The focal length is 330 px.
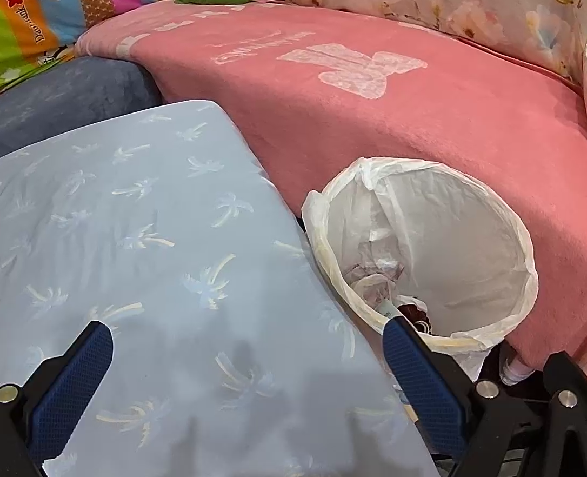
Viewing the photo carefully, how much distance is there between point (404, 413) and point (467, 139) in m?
0.350

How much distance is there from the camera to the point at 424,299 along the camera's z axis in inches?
19.16

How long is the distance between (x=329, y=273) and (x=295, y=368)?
3.21 inches

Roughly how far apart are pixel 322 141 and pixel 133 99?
21.49 inches

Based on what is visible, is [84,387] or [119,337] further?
[119,337]

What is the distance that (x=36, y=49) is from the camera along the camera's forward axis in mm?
668

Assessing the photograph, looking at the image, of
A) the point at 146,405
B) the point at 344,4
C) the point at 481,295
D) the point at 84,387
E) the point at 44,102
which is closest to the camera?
the point at 84,387

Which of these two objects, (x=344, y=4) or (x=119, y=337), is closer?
(x=119, y=337)

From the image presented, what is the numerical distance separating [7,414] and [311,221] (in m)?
0.275

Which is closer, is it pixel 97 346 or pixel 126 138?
pixel 97 346

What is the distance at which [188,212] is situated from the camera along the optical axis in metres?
0.329

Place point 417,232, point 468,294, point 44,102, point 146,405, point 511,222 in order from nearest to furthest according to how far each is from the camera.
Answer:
point 146,405 < point 511,222 < point 468,294 < point 417,232 < point 44,102

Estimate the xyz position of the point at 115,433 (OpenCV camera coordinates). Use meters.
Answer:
(-0.119, 0.140, 0.179)

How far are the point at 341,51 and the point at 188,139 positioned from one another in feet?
1.237

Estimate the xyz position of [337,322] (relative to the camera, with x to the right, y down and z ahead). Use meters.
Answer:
(0.036, 0.065, 0.255)

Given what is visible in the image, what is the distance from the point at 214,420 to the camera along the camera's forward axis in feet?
0.651

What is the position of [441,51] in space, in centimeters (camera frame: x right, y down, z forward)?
(37.1, -43.5, 64.9)

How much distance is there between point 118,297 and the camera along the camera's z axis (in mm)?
255

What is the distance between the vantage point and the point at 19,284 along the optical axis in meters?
0.247

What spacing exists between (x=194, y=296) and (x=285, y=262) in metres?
0.085

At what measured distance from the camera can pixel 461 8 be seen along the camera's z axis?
69.5 centimetres

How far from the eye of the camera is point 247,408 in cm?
20.7

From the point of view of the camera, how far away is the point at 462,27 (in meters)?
0.743
